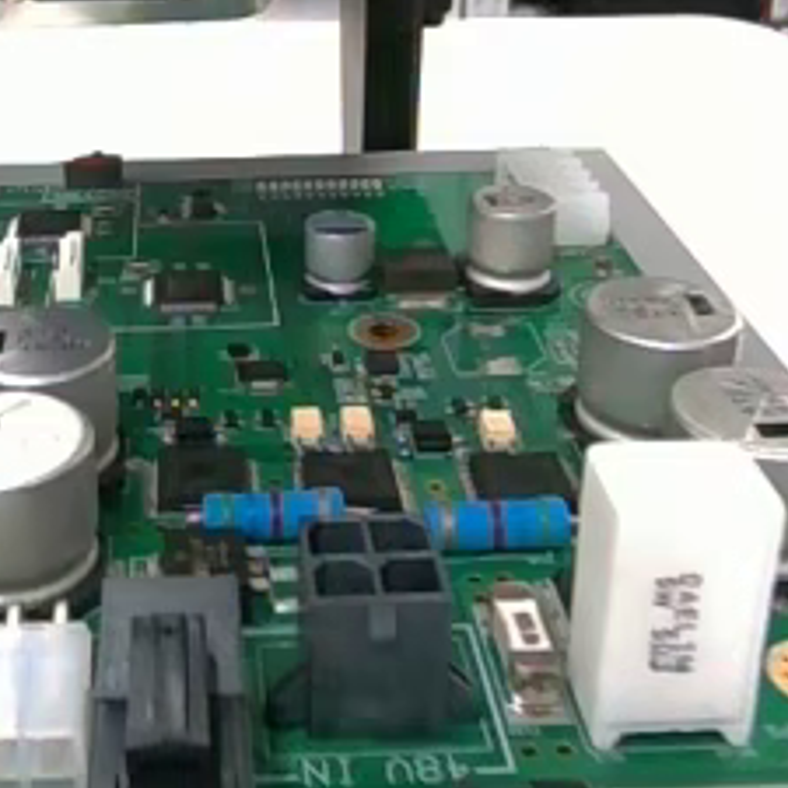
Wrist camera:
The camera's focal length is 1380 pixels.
viewer distance to the white block (cm): 12
max dimension of the white block (cm): 3
